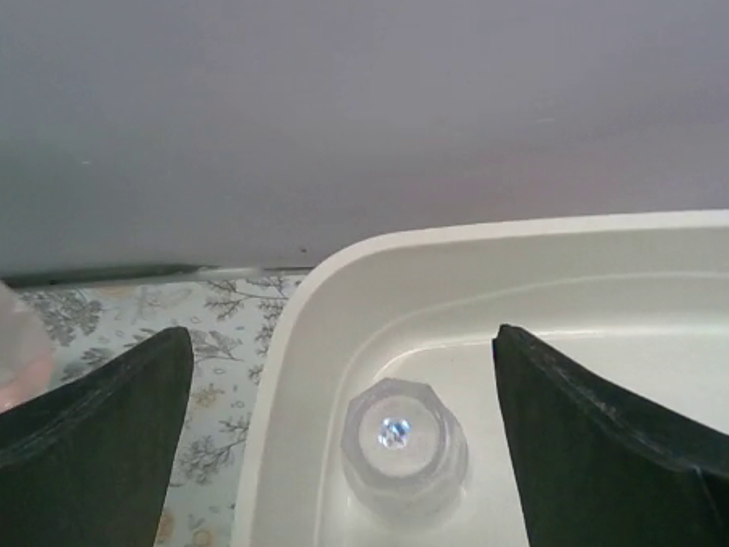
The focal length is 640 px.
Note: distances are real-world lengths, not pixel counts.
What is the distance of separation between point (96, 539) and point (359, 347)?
238 mm

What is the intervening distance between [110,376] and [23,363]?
0.085m

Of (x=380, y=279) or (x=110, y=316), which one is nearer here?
(x=380, y=279)

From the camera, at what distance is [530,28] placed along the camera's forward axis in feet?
0.760

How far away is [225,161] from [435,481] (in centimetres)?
17.1

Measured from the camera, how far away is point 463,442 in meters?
0.313

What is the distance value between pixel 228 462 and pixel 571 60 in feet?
0.837

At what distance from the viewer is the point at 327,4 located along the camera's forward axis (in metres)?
0.219

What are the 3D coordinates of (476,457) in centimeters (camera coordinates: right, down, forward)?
(5.6, 9.1, 32.0)

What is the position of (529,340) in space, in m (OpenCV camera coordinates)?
(0.034, 0.014, 0.131)

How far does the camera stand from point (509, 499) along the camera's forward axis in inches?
12.14

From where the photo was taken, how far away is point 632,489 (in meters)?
0.079

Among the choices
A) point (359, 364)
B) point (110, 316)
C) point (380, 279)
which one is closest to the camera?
point (380, 279)

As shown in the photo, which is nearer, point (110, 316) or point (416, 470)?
point (416, 470)

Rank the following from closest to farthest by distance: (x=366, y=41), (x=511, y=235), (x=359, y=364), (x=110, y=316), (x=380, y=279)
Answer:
(x=366, y=41), (x=511, y=235), (x=380, y=279), (x=359, y=364), (x=110, y=316)

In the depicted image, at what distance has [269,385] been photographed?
270mm

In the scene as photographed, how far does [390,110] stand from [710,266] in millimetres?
165

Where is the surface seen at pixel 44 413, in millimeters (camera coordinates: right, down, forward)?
(-47, 21, 92)

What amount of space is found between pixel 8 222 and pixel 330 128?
0.633ft

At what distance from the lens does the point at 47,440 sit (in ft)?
0.268

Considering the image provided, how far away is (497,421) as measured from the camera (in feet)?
1.069

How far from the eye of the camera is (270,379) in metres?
0.271

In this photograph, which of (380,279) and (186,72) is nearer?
(186,72)
